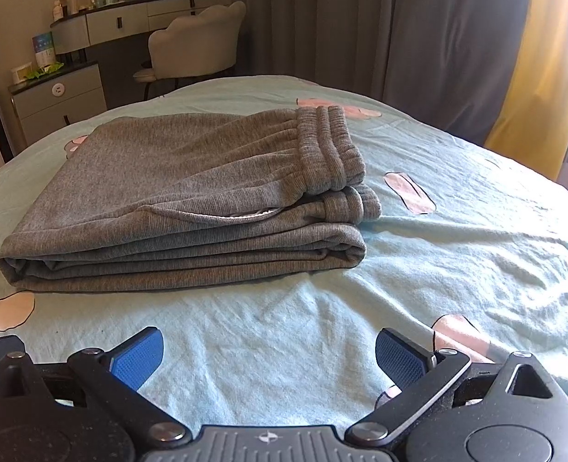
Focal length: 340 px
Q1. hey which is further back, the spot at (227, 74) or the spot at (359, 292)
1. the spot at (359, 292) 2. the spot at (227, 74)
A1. 2.

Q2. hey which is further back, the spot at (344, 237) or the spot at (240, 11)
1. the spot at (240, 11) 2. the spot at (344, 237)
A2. 1.

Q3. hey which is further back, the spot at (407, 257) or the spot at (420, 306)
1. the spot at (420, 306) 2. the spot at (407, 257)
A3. 2.

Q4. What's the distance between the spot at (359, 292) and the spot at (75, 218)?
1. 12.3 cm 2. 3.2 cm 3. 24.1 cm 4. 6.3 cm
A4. 3.

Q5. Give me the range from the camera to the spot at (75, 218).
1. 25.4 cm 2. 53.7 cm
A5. 1.

